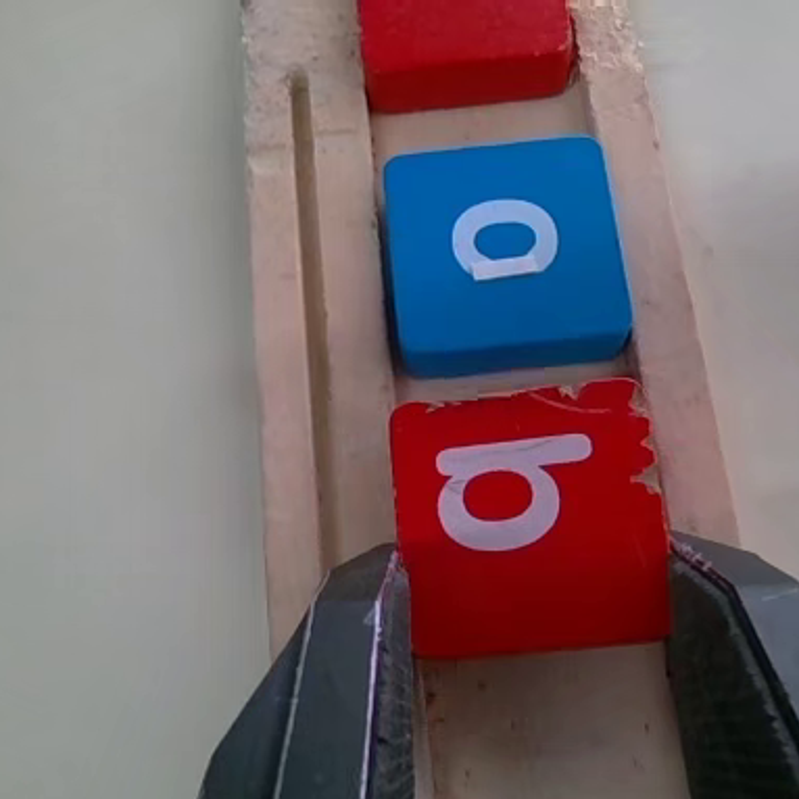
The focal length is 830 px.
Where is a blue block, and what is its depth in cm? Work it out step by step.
Pixel: (478, 218)
Edges: (388, 269), (618, 245)
Apparent span = √((618 − 388)² + (269 − 245)²) = 231 px
True span ≈ 3.1 cm
Depth = focal length × true span ÷ apparent span = 830 × 3.1 ÷ 231 = 11.1 cm
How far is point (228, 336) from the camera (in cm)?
12.2
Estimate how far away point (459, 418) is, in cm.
9.7
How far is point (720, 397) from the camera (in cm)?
11.7
